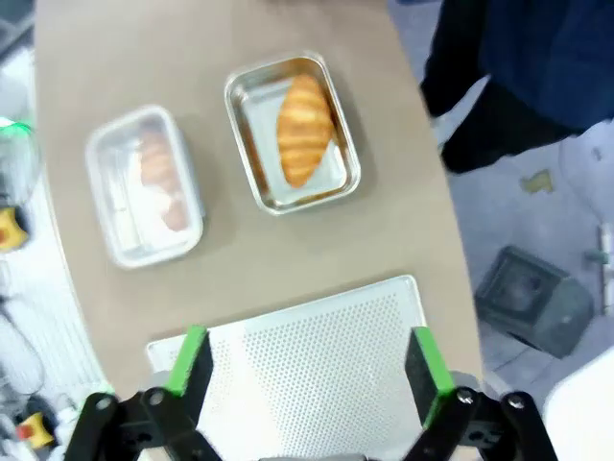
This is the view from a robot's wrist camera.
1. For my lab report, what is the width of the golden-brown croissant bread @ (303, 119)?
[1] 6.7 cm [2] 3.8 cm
1
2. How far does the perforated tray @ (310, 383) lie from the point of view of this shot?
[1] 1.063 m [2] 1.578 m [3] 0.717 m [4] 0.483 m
4
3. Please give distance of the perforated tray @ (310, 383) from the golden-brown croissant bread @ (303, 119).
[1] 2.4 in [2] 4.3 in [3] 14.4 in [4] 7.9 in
3
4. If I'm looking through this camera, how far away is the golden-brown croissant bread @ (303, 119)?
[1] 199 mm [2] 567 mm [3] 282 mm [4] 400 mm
4
